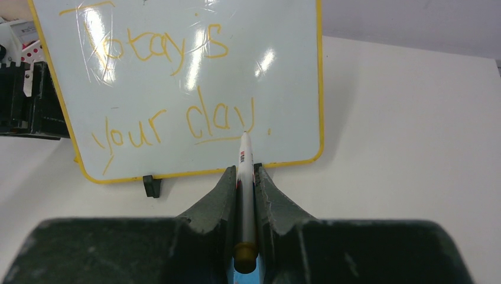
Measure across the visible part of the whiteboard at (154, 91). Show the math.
Real size: about 34.8 cm
Endpoints: (57, 91), (321, 91)
Size in pixels = 321 - 57 = 264 px
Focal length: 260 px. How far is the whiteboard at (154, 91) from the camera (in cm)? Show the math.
Depth = focal length * real size / size in pixels = 260 * 34.8 / 264 = 34.3 cm
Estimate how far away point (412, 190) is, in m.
0.36
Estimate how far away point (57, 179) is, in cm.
40.7
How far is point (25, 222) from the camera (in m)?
0.37
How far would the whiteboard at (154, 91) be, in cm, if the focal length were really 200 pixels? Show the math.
Depth = focal length * real size / size in pixels = 200 * 34.8 / 264 = 26.4 cm
